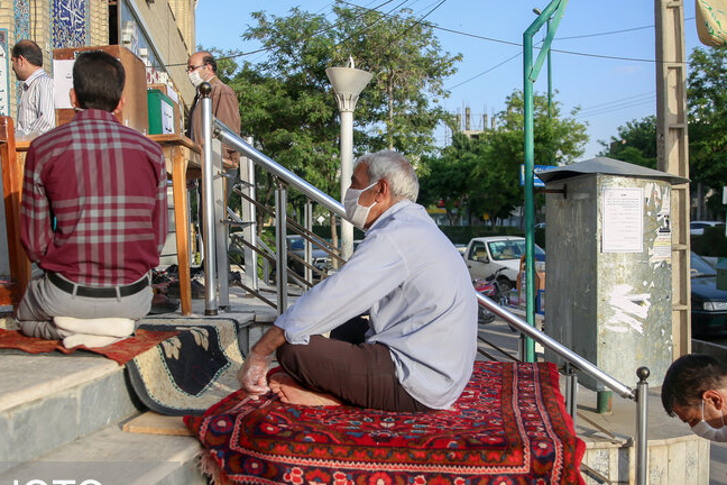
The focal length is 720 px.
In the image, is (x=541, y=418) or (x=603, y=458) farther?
(x=603, y=458)

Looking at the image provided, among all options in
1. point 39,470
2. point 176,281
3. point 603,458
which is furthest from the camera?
point 176,281

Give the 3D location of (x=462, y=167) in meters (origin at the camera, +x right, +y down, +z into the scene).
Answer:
(5.71, -4.25, 41.82)

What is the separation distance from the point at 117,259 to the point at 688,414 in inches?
95.5

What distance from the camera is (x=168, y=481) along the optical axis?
2410mm

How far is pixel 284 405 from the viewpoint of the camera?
286cm

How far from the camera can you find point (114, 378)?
2.89 meters

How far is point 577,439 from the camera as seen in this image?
2.67 meters

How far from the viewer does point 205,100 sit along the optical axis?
450 centimetres

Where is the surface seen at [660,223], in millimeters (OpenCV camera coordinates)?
(2340, -139, 5720)

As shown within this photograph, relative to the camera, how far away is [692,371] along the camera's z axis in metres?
2.78

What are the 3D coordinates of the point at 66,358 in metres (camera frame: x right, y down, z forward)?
(-1.22, 0.48, 2.89)

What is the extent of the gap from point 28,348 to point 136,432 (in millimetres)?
600

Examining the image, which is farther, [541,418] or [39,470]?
[541,418]

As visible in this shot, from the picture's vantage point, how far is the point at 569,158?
2906 centimetres

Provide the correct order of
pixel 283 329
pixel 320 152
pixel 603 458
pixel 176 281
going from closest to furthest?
pixel 283 329
pixel 603 458
pixel 176 281
pixel 320 152

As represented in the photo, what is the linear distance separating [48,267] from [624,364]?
421 centimetres

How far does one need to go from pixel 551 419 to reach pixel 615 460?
190 cm

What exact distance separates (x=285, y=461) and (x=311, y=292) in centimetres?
64

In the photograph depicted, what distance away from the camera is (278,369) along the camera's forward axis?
10.0 feet

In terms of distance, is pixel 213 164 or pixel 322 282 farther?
pixel 213 164

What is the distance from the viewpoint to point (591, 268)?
5479mm

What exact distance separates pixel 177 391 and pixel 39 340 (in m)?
0.63
